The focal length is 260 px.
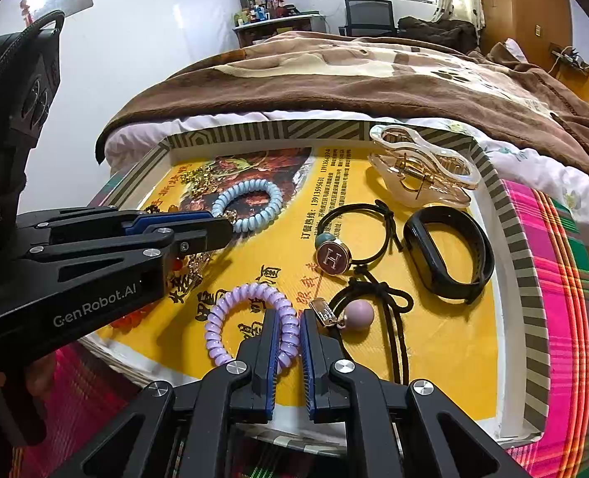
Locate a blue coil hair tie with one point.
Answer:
[248,203]

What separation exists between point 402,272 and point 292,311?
67 millimetres

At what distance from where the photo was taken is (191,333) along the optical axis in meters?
0.133

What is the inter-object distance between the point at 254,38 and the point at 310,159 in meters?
2.469

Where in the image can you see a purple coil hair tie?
(248, 319)

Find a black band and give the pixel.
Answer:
(449,253)

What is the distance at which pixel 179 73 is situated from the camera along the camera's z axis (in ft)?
2.241

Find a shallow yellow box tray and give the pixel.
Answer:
[531, 275]

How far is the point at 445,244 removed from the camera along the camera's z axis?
0.147 m

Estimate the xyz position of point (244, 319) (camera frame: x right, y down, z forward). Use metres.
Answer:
(-0.028, 0.044, 0.135)

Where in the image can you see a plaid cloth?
[572, 307]

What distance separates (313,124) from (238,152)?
0.283 ft

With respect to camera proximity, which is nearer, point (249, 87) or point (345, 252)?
point (345, 252)

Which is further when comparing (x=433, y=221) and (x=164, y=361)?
(x=433, y=221)

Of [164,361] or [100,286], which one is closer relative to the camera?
[100,286]

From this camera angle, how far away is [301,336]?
0.337ft

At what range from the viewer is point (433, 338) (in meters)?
0.112

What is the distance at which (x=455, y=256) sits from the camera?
140 mm

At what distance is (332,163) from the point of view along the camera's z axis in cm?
22.0

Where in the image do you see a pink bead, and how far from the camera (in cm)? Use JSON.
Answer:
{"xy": [358, 315], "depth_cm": 11.5}

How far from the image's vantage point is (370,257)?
0.150 metres

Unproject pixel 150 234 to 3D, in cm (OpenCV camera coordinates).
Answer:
(-6.1, -0.3, 9.7)

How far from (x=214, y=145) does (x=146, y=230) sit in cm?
17.6
